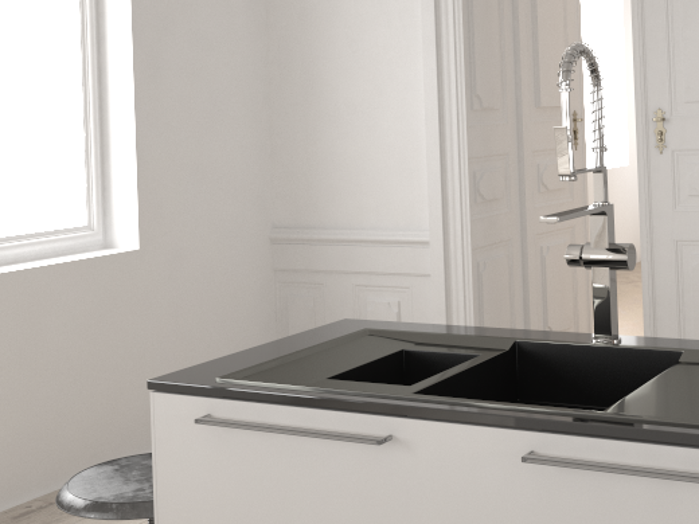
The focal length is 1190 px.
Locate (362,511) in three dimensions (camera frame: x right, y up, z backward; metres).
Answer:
(0.02, -0.39, -1.98)

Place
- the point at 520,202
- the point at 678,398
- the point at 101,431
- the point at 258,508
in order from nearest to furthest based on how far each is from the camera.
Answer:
the point at 678,398
the point at 258,508
the point at 101,431
the point at 520,202

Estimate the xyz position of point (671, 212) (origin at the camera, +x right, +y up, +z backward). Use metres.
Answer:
(1.43, 0.21, -5.19)

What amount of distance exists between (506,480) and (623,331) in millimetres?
5346

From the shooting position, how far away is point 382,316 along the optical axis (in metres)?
5.41

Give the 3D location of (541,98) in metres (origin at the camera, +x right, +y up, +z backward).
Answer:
(0.92, 0.78, -5.65)

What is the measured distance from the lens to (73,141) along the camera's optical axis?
196 inches

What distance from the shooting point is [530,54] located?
5605 mm

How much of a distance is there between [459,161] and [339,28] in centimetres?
86

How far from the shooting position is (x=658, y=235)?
17.2 ft

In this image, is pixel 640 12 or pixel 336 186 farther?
pixel 336 186

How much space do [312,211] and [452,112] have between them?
0.88 meters

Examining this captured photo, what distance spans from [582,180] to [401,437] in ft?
14.2

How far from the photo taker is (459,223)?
5136 millimetres

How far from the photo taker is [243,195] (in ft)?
18.1

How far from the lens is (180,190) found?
16.9 ft

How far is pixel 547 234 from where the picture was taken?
5.79 metres

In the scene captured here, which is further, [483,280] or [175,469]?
[483,280]

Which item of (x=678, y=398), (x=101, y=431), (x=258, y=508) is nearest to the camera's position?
(x=678, y=398)

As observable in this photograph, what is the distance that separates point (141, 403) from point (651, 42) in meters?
2.66

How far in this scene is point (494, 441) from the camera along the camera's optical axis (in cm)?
183

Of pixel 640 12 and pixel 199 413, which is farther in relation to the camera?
pixel 640 12

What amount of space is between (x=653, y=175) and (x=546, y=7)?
1047 mm
